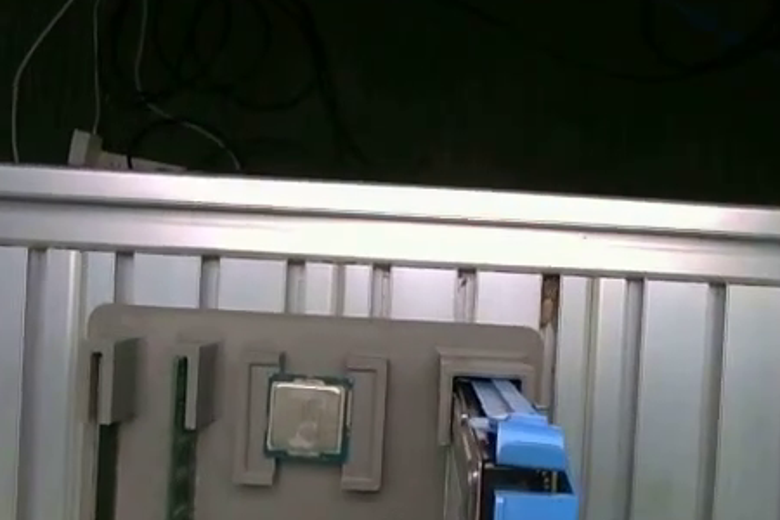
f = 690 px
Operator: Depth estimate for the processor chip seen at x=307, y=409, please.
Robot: Approx. 11.7 in
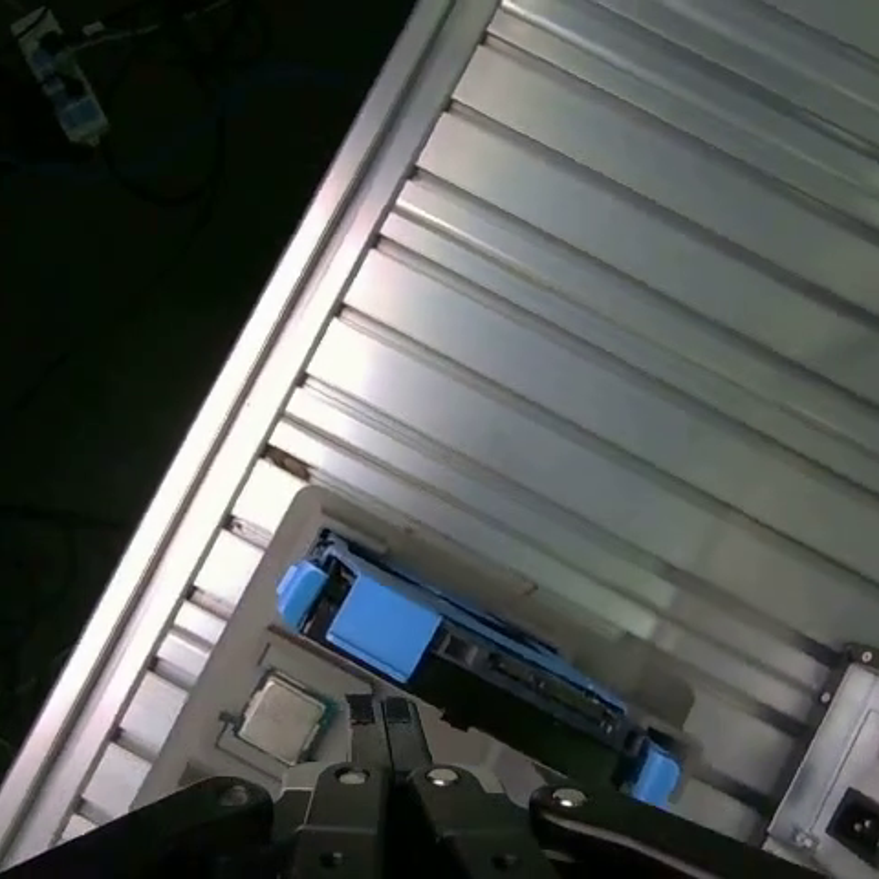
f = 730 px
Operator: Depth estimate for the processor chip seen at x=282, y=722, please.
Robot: Approx. 13.3 in
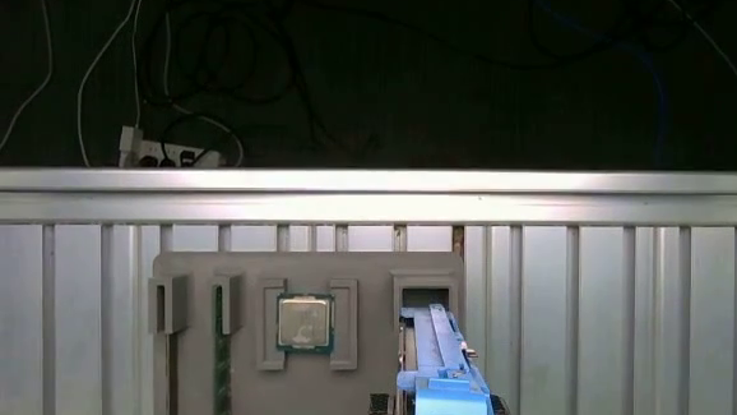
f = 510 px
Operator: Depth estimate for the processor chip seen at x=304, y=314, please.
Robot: Approx. 12.8 in
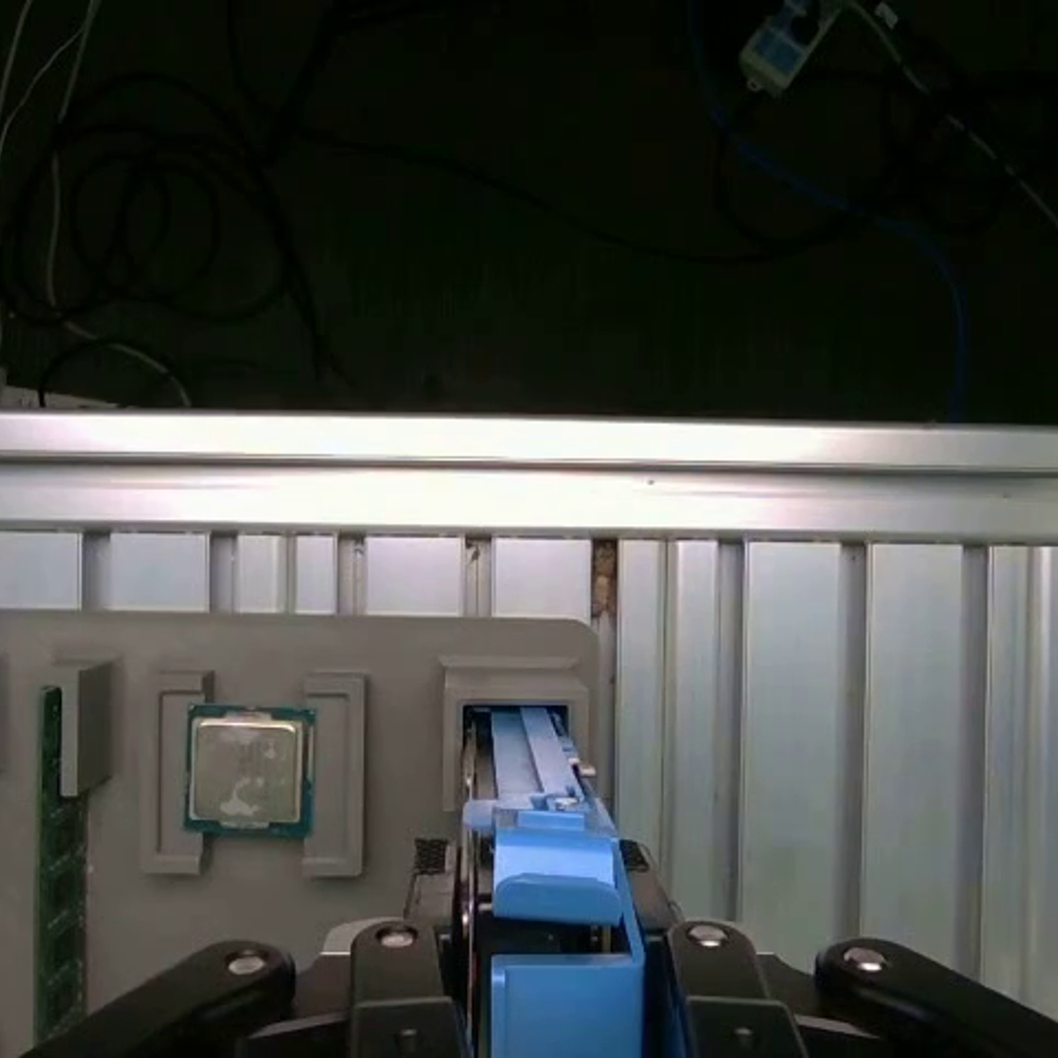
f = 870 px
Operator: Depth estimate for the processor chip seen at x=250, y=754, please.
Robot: Approx. 9.9 in
